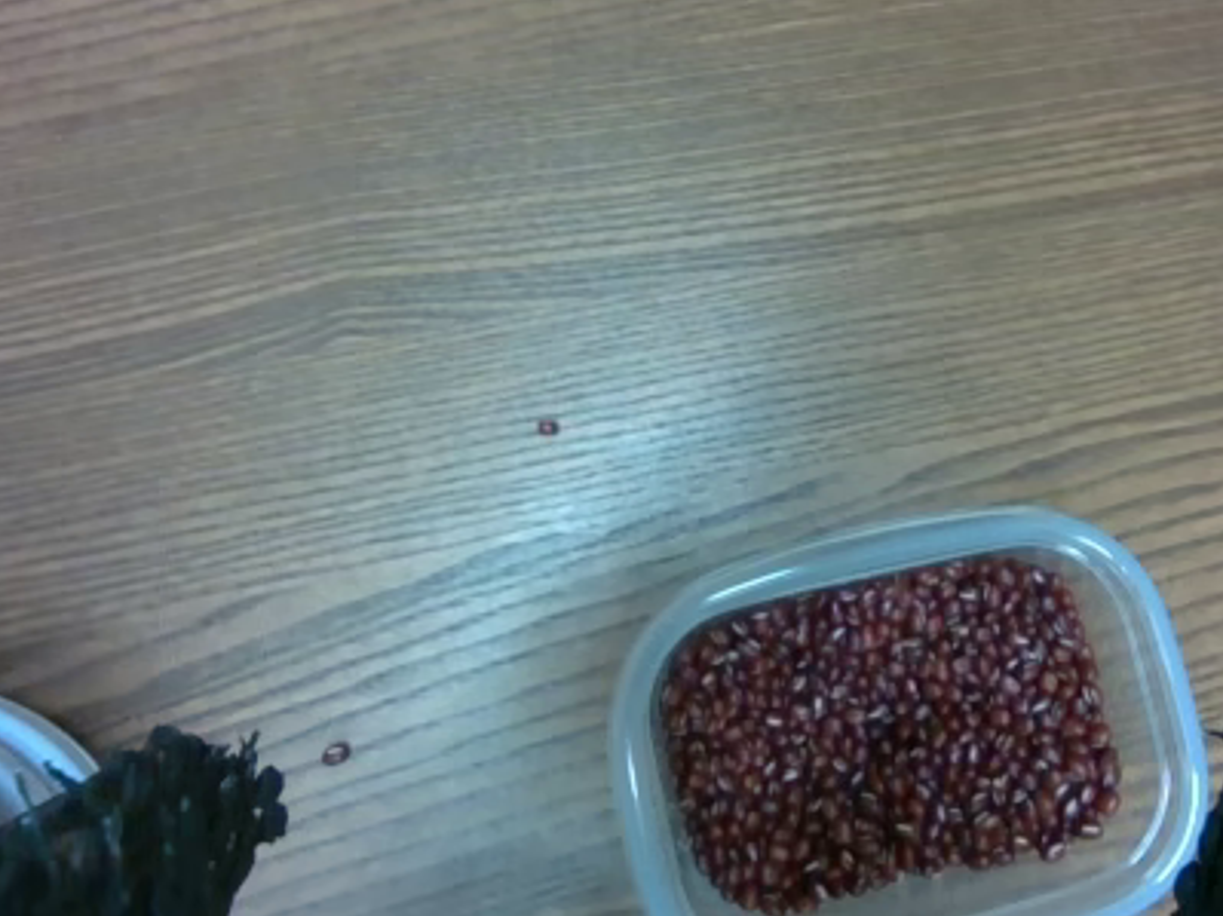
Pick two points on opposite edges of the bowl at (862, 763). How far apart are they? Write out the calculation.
True span ≈ 15.9 cm
Edges: (619, 820), (1186, 689)
Span in pixels = √((1186 - 619)² + (820 - 689)²) = 582 px
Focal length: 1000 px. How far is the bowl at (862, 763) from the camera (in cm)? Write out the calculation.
Depth = focal length × true span / span in pixels = 1000 × 15.9 / 582 = 27.3 cm
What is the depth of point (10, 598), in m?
0.318
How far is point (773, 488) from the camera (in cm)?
34.5
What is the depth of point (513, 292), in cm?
34.7
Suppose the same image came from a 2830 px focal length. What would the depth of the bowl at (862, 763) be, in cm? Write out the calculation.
Depth = focal length × true span / span in pixels = 2830 × 15.9 / 582 = 77.3 cm
